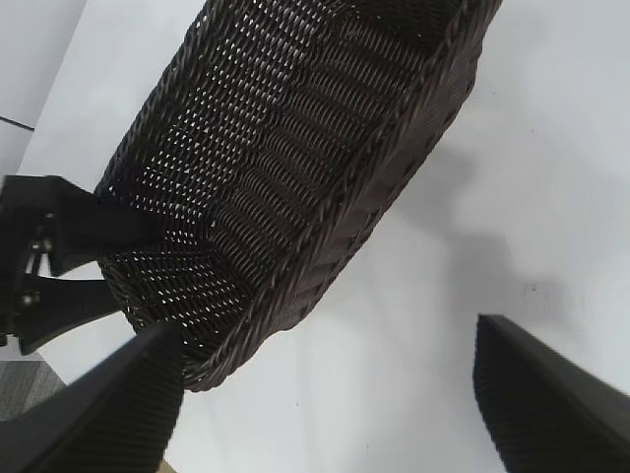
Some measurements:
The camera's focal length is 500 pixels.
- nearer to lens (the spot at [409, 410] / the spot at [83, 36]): spot at [409, 410]
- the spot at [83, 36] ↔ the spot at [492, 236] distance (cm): 61.1
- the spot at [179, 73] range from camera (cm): 37.0
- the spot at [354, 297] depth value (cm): 35.2
